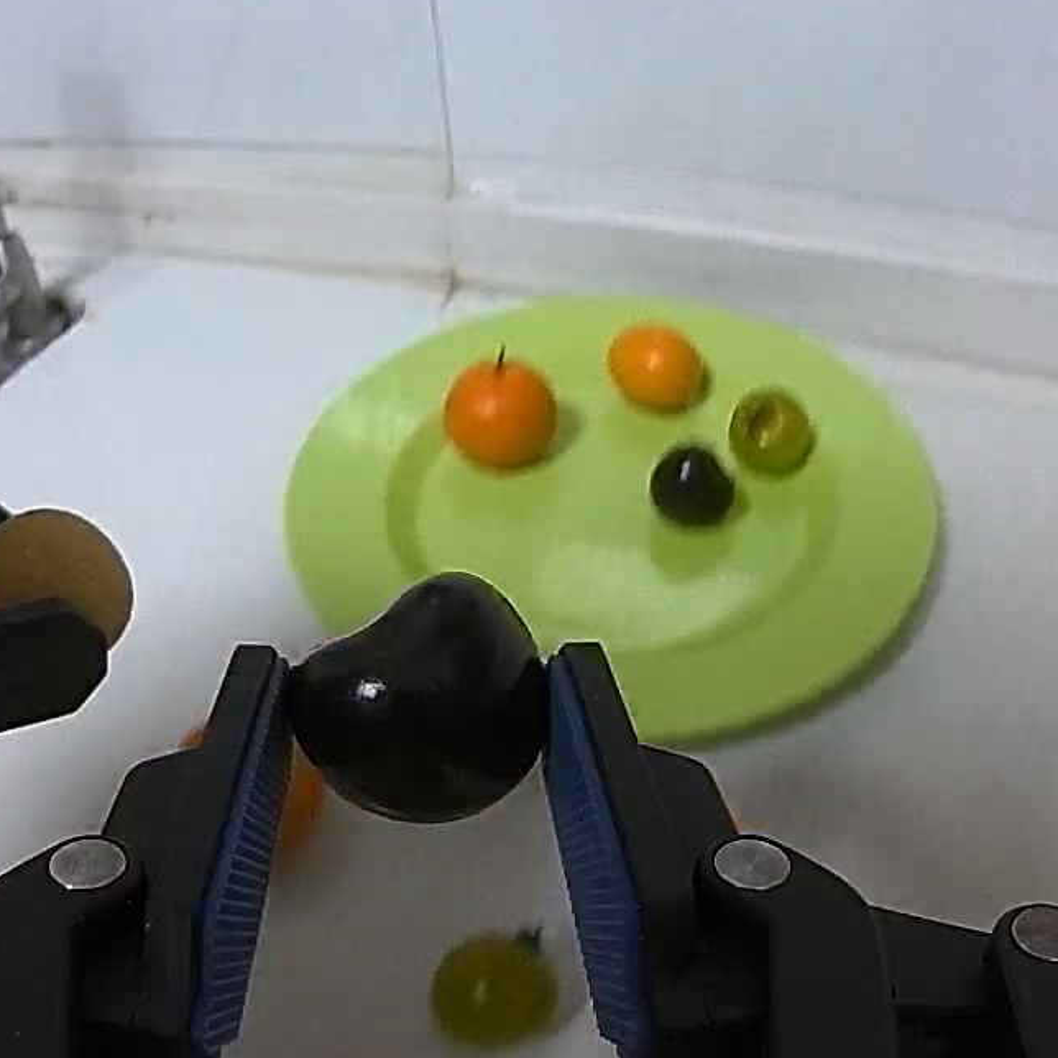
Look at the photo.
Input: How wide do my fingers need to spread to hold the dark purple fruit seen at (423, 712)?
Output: Around 2.8 centimeters, I'd say.
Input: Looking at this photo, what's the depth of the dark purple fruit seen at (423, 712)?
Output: The dark purple fruit seen at (423, 712) sits about 10.3 centimeters away.
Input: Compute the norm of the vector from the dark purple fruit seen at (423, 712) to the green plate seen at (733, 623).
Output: Somewhere around 21.0 centimeters.
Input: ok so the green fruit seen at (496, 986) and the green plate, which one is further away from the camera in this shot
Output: That would be the green plate.
